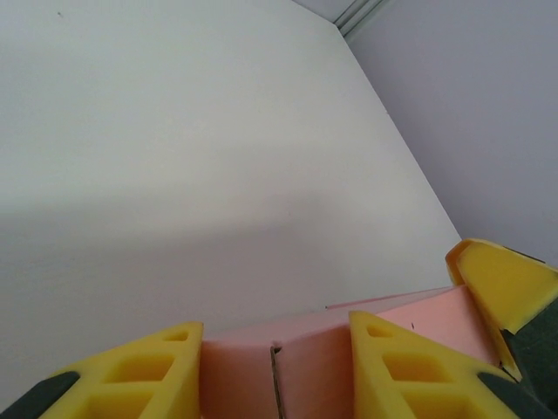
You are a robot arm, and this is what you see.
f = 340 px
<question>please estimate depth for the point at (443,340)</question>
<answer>Approximately 131 millimeters</answer>
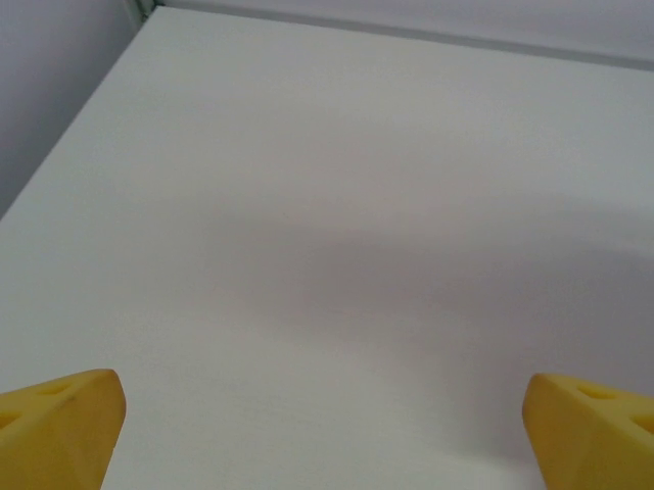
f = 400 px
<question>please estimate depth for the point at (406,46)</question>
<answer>Approximately 433 millimeters</answer>
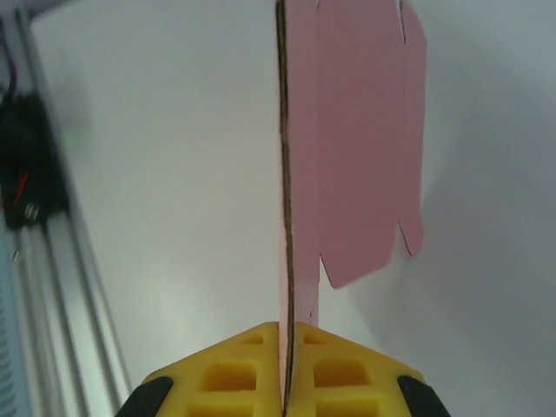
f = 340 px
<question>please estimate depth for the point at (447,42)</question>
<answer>Approximately 385 millimeters</answer>
